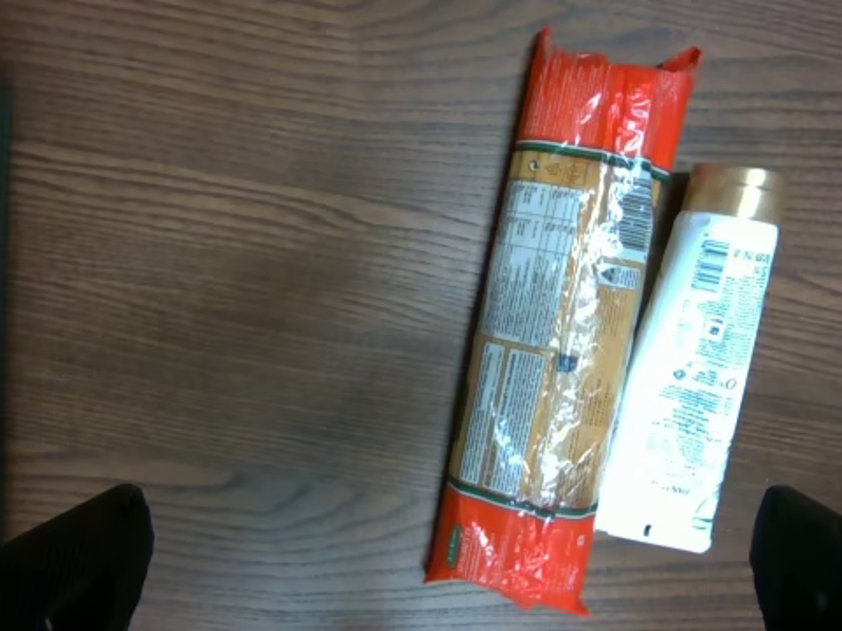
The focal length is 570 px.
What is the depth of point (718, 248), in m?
0.28
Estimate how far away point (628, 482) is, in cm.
31.6
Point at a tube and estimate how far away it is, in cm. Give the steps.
Pixel: (693, 347)
Opposite edges: (650, 541), (732, 167)
Span in the image = sqrt((732 - 650)^2 + (541 - 167)^2) = 383 px
Actual span: about 21.0 cm
Distance from the camera = focal length * actual span / span in the image = 570 * 21.0 / 383 = 31.3 cm
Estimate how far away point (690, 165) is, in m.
0.32
